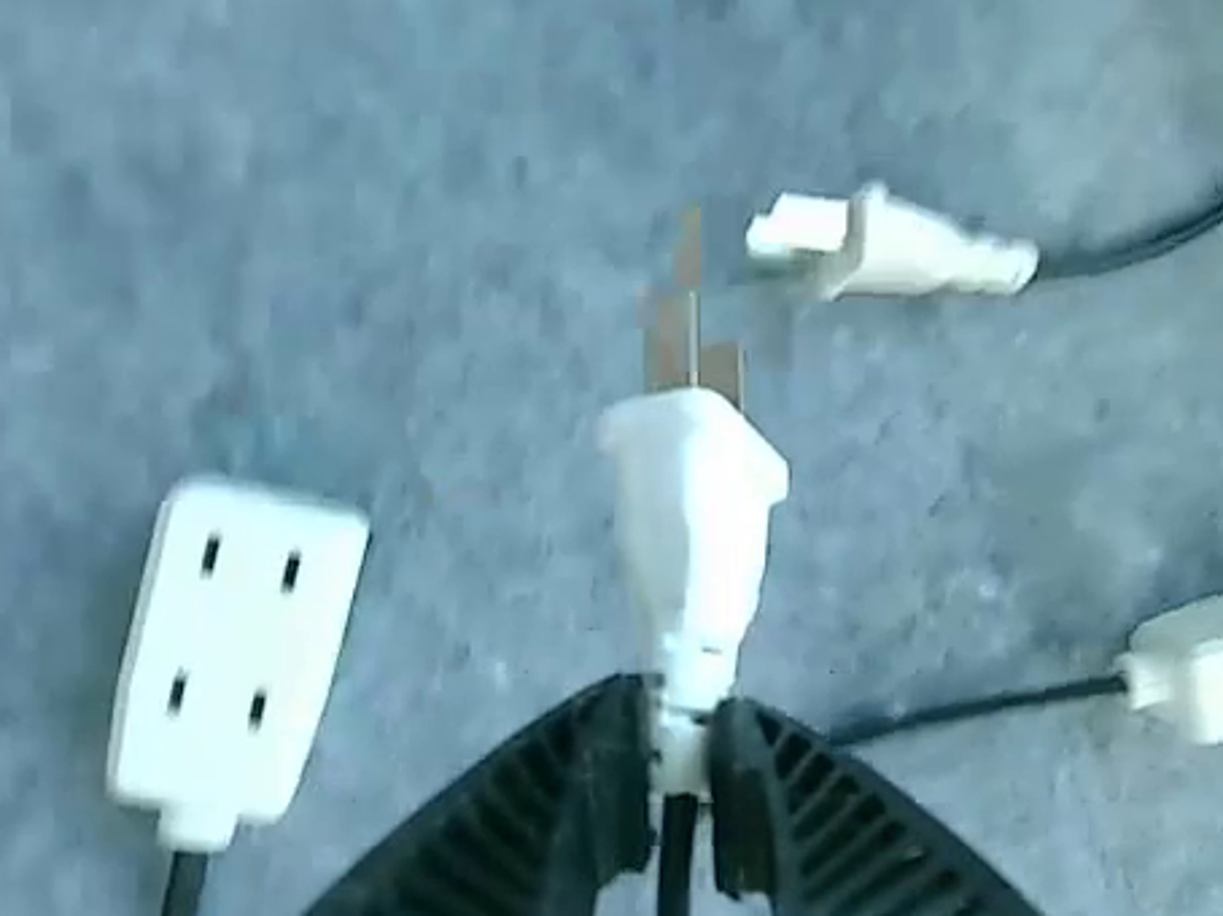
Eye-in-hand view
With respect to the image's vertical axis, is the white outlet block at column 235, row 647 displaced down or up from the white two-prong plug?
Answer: down
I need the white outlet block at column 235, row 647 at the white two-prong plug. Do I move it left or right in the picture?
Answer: right
